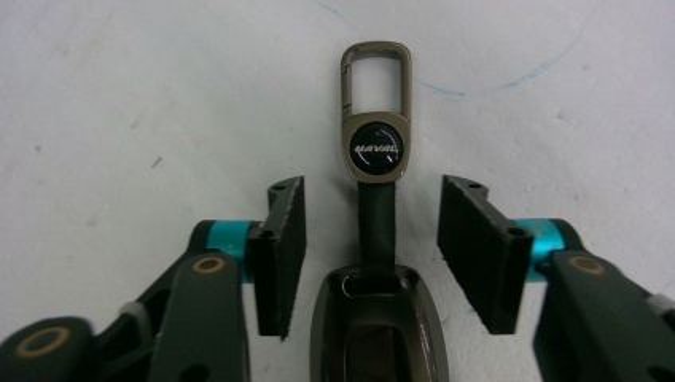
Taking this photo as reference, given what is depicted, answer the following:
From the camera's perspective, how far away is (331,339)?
0.10 m

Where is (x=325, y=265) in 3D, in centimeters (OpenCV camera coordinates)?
(-0.4, 2.5, 11.6)

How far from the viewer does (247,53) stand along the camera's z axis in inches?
4.50

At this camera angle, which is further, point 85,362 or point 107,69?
point 107,69

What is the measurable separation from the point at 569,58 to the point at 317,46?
0.08m

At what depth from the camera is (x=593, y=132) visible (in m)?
0.11

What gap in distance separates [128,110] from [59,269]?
0.06 meters

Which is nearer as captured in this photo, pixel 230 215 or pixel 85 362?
pixel 85 362

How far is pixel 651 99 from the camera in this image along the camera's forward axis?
0.345ft

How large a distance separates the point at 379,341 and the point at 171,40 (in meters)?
0.12

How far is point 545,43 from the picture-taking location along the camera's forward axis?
0.11 meters

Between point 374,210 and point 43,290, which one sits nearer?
point 374,210

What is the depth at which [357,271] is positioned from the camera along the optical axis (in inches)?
4.03

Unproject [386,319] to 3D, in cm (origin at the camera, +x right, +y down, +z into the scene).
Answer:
(1.4, 3.6, 9.8)

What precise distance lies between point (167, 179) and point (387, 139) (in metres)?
0.08

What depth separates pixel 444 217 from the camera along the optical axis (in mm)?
90

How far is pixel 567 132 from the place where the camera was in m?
0.11
